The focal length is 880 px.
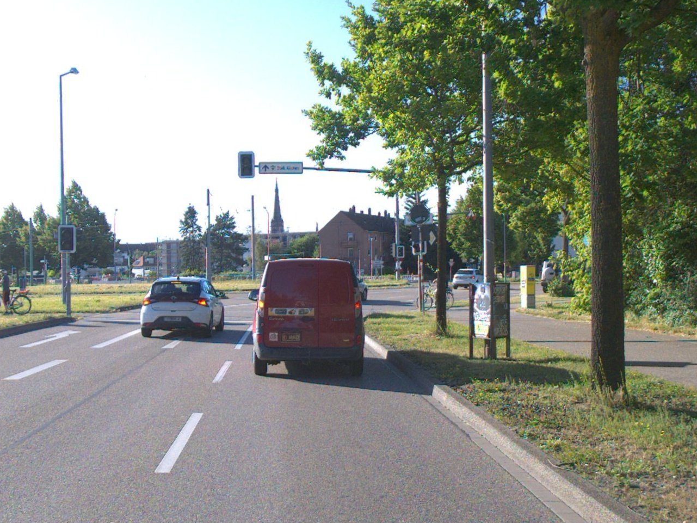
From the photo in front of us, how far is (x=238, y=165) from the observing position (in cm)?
3437

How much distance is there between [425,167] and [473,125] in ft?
6.98

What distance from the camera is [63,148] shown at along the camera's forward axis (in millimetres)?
37352

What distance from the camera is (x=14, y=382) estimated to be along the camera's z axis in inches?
484

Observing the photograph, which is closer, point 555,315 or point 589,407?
point 589,407

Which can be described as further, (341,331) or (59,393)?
(341,331)

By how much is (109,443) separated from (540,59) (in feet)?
20.6

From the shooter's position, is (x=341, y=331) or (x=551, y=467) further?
(x=341, y=331)

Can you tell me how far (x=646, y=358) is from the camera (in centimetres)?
1381

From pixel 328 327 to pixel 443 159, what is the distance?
7.53m

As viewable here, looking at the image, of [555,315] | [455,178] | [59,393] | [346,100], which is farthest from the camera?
[555,315]

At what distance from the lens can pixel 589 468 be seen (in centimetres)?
661

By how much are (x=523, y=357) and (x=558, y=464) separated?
317 inches

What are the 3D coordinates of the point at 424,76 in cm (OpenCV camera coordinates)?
(145, -337, 1698)

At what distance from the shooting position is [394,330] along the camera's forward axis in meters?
21.9

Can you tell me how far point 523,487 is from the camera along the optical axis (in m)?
6.64

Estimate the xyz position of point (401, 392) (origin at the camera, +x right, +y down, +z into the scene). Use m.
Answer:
(0.71, 1.70, 12.03)

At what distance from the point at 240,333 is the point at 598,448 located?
1649 cm

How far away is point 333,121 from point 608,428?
1390cm

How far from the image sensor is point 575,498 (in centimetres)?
632

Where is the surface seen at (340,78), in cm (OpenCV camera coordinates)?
(-17, -354, 1795)

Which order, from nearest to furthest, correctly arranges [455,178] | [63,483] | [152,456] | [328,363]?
[63,483], [152,456], [328,363], [455,178]

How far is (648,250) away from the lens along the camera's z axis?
20.3 metres
